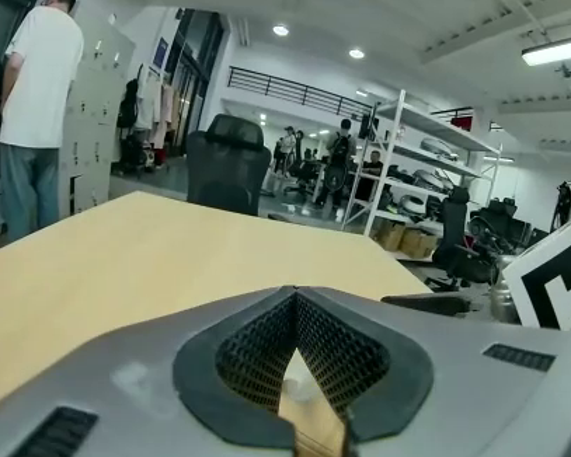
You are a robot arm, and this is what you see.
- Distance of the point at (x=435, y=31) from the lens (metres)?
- That's 1.35 metres.
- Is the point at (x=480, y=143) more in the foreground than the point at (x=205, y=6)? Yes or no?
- No
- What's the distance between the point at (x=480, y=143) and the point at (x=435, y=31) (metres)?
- About 1.49 metres.
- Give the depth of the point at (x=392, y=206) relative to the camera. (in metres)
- It's about 2.25 metres away.
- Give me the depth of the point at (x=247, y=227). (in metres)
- Maybe 0.71 metres.
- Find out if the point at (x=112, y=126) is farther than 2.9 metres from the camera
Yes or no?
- No
